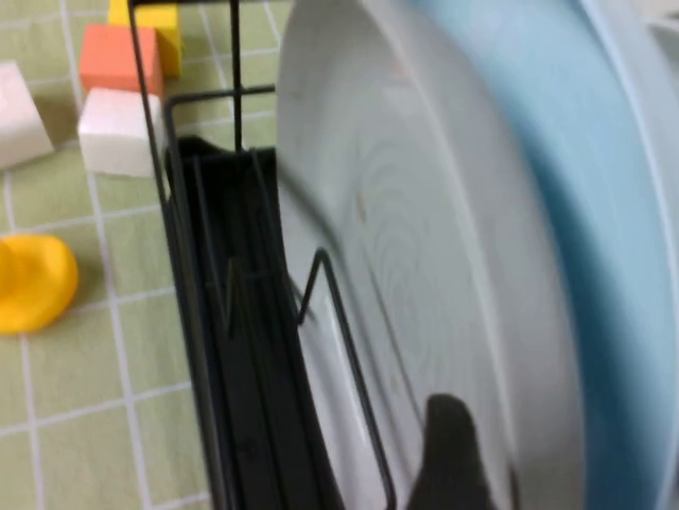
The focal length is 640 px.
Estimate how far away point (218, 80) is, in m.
0.361
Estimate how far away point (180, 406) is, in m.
0.282
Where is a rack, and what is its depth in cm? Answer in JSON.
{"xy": [244, 310], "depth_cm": 27.5}
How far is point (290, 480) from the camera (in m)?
0.256
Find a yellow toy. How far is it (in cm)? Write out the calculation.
Location: (38, 268)
Endpoints: (39, 235), (39, 328)
Size in the image = 328 - 235 = 93 px
Actual size ≈ 4.2 cm
Distance from the camera = focal length · actual size / size in the image = 640 · 4.2 / 93 = 28.9 cm
